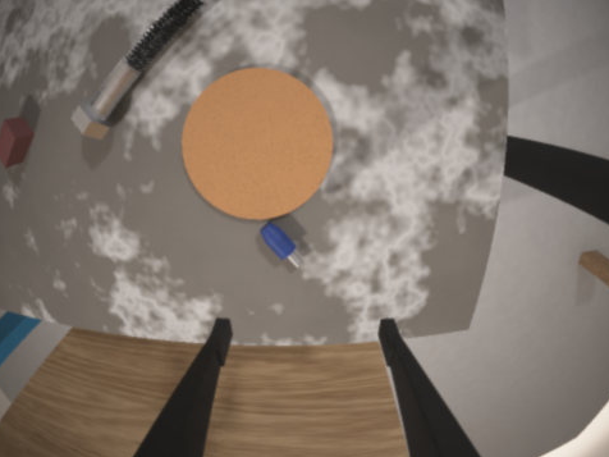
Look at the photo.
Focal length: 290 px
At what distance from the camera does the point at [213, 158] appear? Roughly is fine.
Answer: 16 cm or so.
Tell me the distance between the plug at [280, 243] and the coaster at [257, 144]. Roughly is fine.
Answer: Close to 6 cm.
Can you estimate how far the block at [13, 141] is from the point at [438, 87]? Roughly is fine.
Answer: The distance is about 29 cm.
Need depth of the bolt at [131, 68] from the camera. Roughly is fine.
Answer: The camera is 12 cm from the bolt at [131, 68].
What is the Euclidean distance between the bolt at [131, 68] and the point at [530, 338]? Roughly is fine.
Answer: roughly 214 cm
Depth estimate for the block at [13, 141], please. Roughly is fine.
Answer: It's about 13 cm away.
